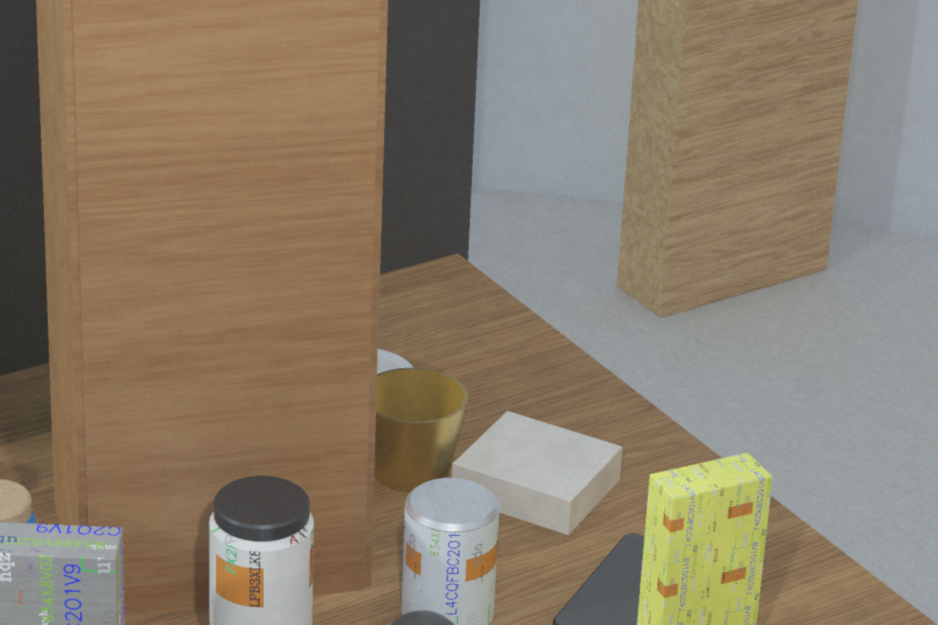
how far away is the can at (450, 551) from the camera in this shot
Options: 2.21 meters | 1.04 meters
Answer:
2.21 meters
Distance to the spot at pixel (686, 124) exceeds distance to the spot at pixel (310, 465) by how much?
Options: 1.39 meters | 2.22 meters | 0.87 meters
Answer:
2.22 meters
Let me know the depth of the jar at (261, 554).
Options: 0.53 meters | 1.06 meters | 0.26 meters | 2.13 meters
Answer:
2.13 meters
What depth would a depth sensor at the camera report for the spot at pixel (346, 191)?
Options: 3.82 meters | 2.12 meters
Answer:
2.12 meters
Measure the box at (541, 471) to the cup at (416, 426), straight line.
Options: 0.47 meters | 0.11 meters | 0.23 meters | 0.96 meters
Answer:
0.11 meters
